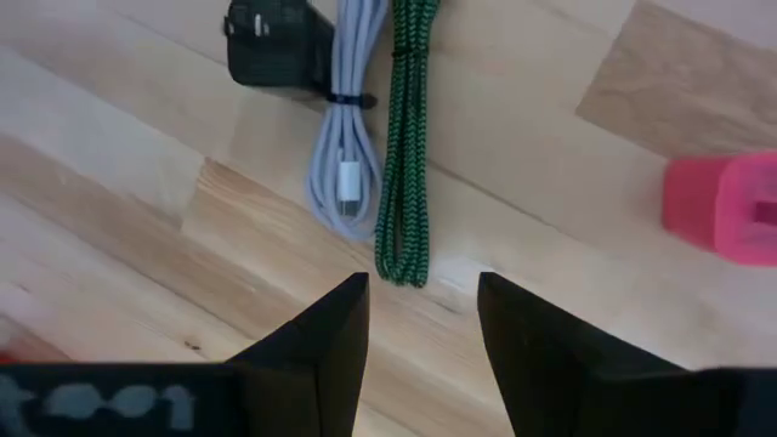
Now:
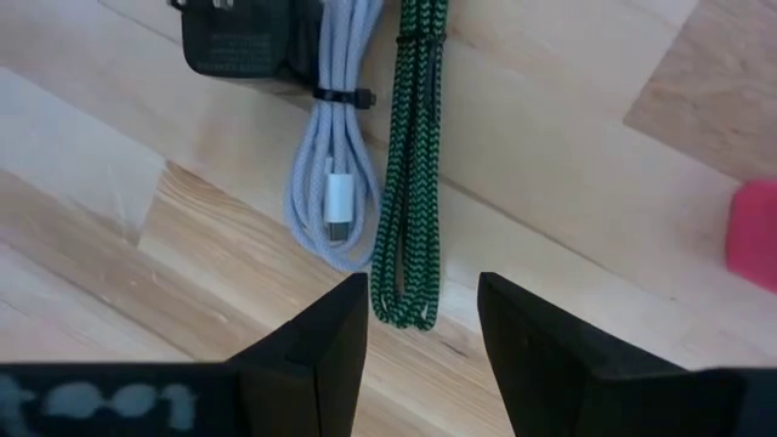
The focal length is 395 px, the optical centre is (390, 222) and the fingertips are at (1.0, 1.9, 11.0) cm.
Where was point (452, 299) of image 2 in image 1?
[440, 258]
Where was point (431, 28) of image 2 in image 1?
[417, 44]
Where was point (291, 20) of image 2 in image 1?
[310, 41]
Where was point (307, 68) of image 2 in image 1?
[322, 78]
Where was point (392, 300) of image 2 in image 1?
[392, 263]
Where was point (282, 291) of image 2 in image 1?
[302, 264]
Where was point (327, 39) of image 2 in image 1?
[337, 55]
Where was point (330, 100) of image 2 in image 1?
[341, 102]
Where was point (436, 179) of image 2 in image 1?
[423, 162]
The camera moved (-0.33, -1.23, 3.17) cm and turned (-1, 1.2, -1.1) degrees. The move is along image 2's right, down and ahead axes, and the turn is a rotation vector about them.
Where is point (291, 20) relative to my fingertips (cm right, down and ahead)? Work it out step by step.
Same point in image 1: (310, 41)
Lens distortion: small
Without the rotation = (310, 41) rotated by (1, -1.2, 1.1) degrees = (304, 30)
Shift in x = 304 - 291 = 13 px
Pixels from centre = 304 - 390 = -86 px
Depth = (focal length * move right - pixels from centre * move ahead) / shift = (395 * (-0.33) - (-86) * 3.17) / 13 = (-130.35 - (-272.62)) / 13 = 142.27 / 13 = 10.9 cm
Right of the camera = (x - centre x) * depth / focal length = (291 - 390) * 10.9 / 395 = -2.7 cm
Down from the camera = (y - centre y) * depth / focal length = (20 - 222) * 10.9 / 395 = -5.6 cm
From the fingertips = (right, down, depth) - fingertips = (-2.7, -5.6, 10.9) - (1.0, 1.9, 11.0) = (-3.7, -7.5, -0.1) cm
Would the fingertips close on that exact spot? no
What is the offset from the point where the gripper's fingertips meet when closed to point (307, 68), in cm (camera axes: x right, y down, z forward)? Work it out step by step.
Same point in image 1: (322, 78)
Lens distortion: small
Without the rotation = (322, 78) rotated by (1, -1.2, 1.1) degrees = (316, 68)
Shift in x = 316 - 307 = 9 px, too small to triangulate
Depth by eye: about 12.1 cm
Right of the camera = (x - centre x) * depth / focal length = (307 - 390) * 12.1 / 395 = -2.5 cm
Down from the camera = (y - centre y) * depth / focal length = (68 - 222) * 12.1 / 395 = -4.7 cm
From the fingertips = (right, down, depth) - fingertips = (-2.5, -4.7, 12.1) - (1.0, 1.9, 11.0) = (-3.5, -6.6, 1.1) cm
Would the fingertips close on that exact spot? no
